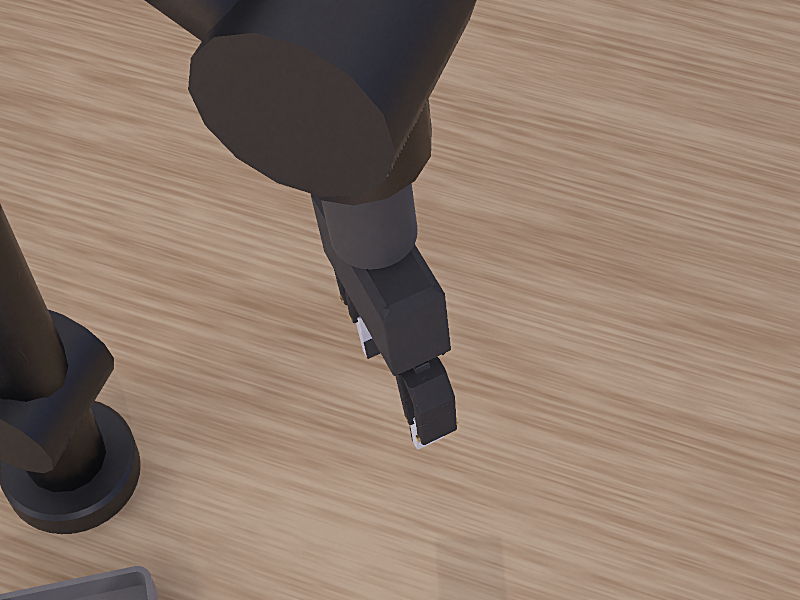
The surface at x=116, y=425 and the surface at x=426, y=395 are 525 mm apart.
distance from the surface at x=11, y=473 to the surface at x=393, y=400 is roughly 341 mm
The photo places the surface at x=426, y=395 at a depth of 700 mm.
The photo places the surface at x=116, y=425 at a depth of 1150 mm.
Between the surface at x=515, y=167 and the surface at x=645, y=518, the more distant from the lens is the surface at x=515, y=167.
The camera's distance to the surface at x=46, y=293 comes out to 1271 mm.
